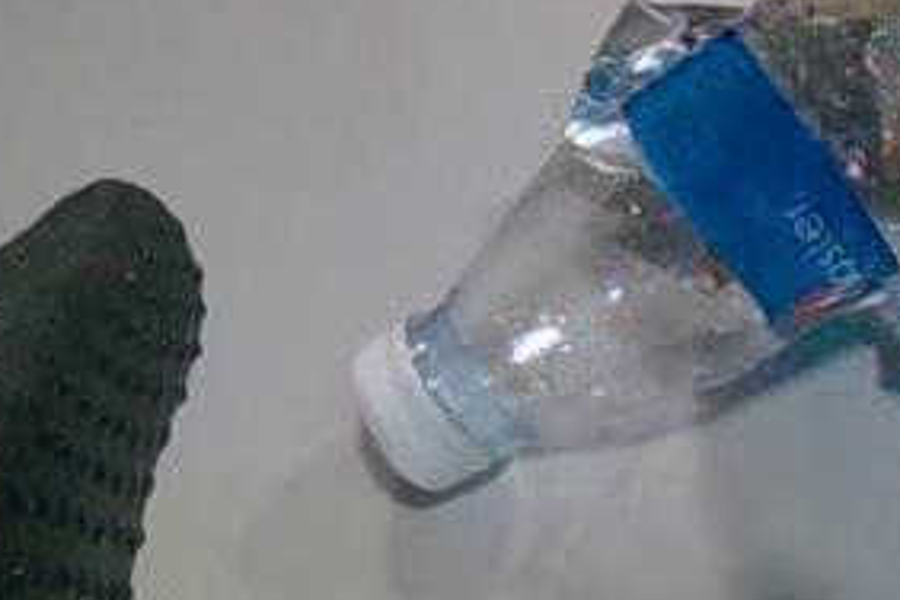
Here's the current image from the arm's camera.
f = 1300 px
The blue label: how long? (Unit: centimeters) Tell me briefly.
Answer: I make the blue label about 4.5 cm.
Would you mind estimating how wide the blue label is? (Unit: centimeters) Tell me briefly.
Answer: Just about 2.3 cm.
Depth to the blue label, please. (Unit: centimeters) Tell me briefly.
Answer: Approximately 19.4 cm.
